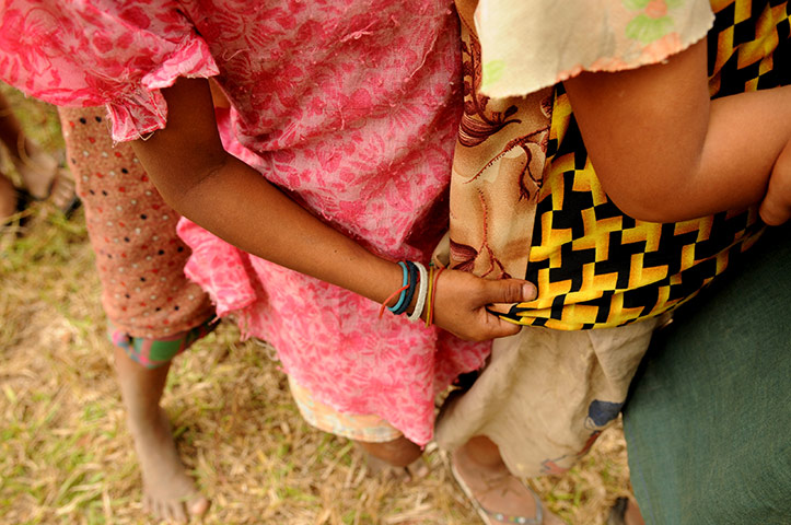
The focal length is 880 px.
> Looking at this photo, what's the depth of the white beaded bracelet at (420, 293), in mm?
Approximately 837 millimeters
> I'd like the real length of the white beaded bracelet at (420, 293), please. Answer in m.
Approximately 0.053 meters
